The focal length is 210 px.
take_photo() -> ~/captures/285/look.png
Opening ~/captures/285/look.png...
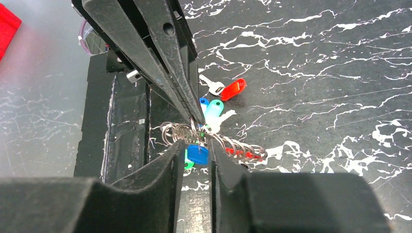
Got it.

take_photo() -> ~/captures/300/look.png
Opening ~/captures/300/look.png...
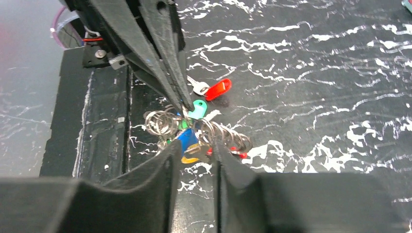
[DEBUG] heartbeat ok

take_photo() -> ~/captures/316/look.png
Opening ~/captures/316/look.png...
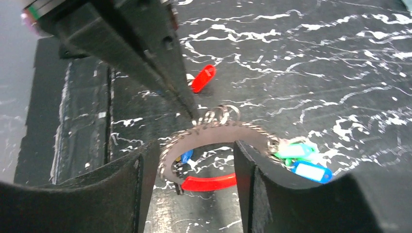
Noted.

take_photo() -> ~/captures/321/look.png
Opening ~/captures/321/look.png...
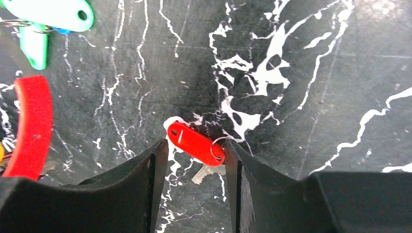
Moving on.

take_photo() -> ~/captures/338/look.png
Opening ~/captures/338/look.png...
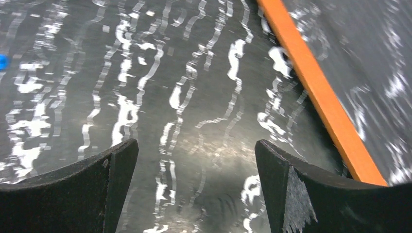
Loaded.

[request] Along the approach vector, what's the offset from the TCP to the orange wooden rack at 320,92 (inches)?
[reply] 2.7 inches.
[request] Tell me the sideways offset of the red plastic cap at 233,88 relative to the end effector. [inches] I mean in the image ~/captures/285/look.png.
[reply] Right 2.0 inches.
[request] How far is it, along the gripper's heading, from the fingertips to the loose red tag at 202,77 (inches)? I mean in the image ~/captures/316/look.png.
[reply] 6.3 inches.
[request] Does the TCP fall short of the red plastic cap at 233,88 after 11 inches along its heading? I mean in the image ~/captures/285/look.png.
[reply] No.
